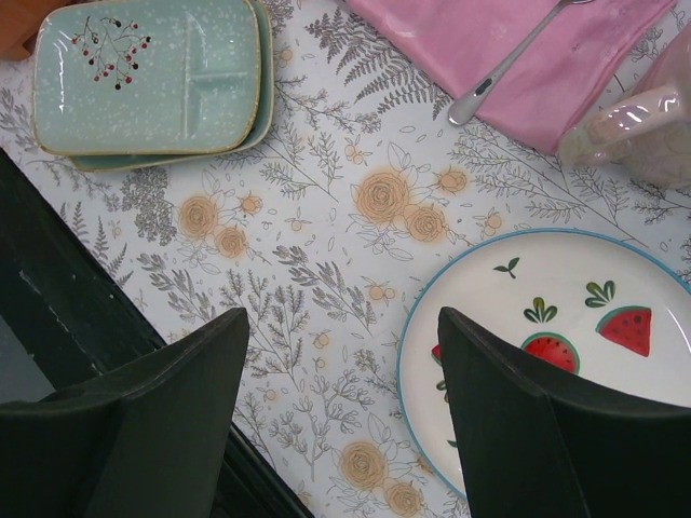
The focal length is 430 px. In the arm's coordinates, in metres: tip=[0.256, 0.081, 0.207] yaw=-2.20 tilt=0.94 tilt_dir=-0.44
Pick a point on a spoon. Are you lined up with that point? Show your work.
Spoon: at (466, 105)
Going straight down, the gripper lands at: (406, 298)
Gap right in the image ≈ 0.048 m
Gap up in the image ≈ 0.149 m
Image right, in the arm's axes = (cos(yaw), sin(yaw)) = (cos(-2.20), sin(-2.20)) = (-0.589, -0.808)
Image up, in the arm's axes = (-sin(yaw), cos(yaw)) = (0.808, -0.589)
Move = gap right * image right + gap up * image up = 0.048 * (-0.589, -0.808) + 0.149 * (0.808, -0.589) = (0.092, -0.127) m
New position = tip + move = (0.256, 0.081) + (0.092, -0.127) = (0.348, -0.046) m
Length of the move = sqrt(0.092^2 + (-0.127)^2) = 0.157 m
Lined up (within 0.02 m)? 0.157 >= 0.02, so no
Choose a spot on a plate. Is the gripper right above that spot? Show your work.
Plate: at (154, 76)
Going straight down, the gripper lands at: (406, 298)
Gap right in the image ≈ -0.217 m
Gap up in the image ≈ 0.196 m
Image right, in the arm's axes = (cos(yaw), sin(yaw)) = (cos(-2.20), sin(-2.20)) = (-0.589, -0.808)
Image up, in the arm's axes = (-sin(yaw), cos(yaw)) = (0.808, -0.589)
Move = gap right * image right + gap up * image up = -0.217 * (-0.589, -0.808) + 0.196 * (0.808, -0.589) = (0.286, 0.060) m
New position = tip + move = (0.256, 0.081) + (0.286, 0.060) = (0.542, 0.141) m
Length of the move = sqrt(0.286^2 + 0.060^2) = 0.292 m
Lined up (within 0.02 m)? 0.292 >= 0.02, so no
